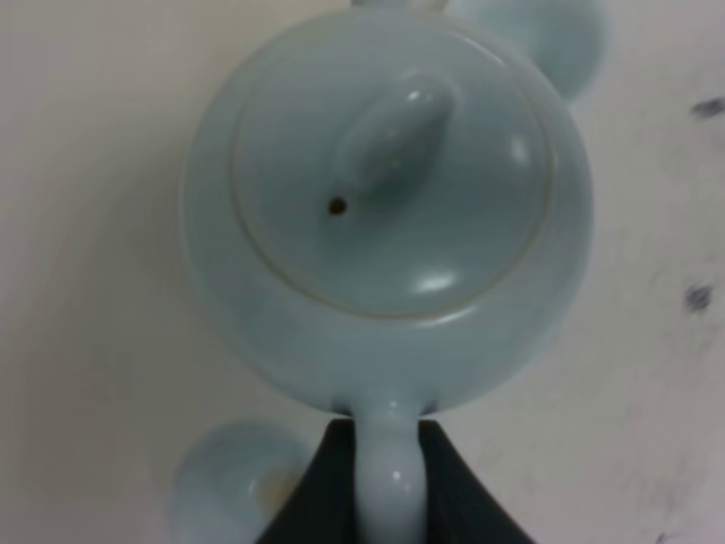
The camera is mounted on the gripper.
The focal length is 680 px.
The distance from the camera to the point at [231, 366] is 27.7 cm.
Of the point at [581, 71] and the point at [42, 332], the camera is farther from the point at [42, 332].
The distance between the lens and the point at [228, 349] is 27.8 cm.
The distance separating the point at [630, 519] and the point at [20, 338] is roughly 25.2 cm.
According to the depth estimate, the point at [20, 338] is 29.4 cm from the camera.
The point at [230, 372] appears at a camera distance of 27.7 cm.
